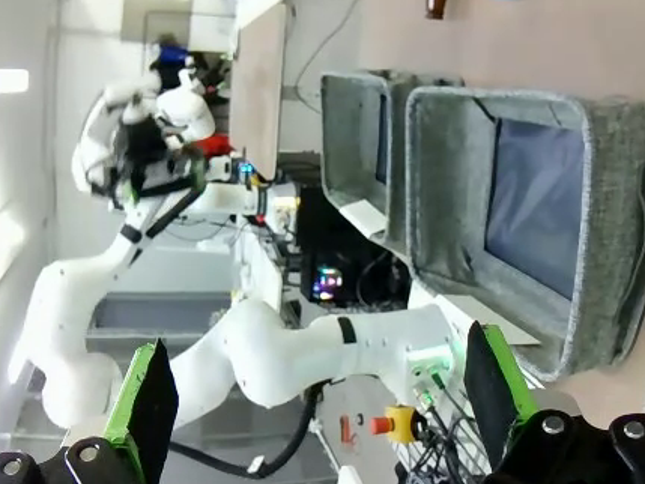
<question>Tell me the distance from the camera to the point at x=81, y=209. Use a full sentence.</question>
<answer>The point at x=81, y=209 is at a depth of 5.30 metres.</answer>
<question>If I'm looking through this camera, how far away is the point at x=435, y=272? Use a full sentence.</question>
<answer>The point at x=435, y=272 is at a depth of 0.63 metres.</answer>
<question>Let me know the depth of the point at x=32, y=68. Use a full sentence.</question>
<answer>The point at x=32, y=68 sits 4.21 metres from the camera.</answer>
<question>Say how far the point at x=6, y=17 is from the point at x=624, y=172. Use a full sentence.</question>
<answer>The actual distance between the point at x=6, y=17 and the point at x=624, y=172 is close to 4.33 metres.</answer>
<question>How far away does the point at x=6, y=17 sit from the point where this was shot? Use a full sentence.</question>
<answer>From where the picture was taken, the point at x=6, y=17 is about 3.39 metres away.</answer>
